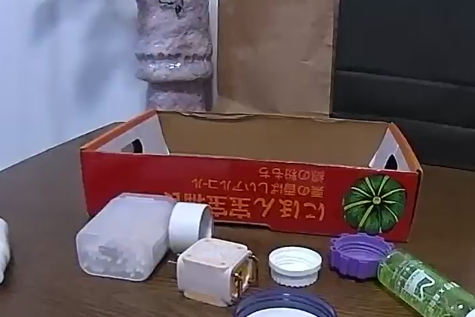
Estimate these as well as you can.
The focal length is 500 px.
To grab the purple cap at <357, 257> from the side while staying clear of the beige plug adapter at <213, 271>, approach from its left or right side, camera's view?
right

If the purple cap at <357, 257> stays put and the beige plug adapter at <213, 271> is nudged so they touch, which way is the beige plug adapter at <213, 271> nudged, left or right, as the camera sees it?
right

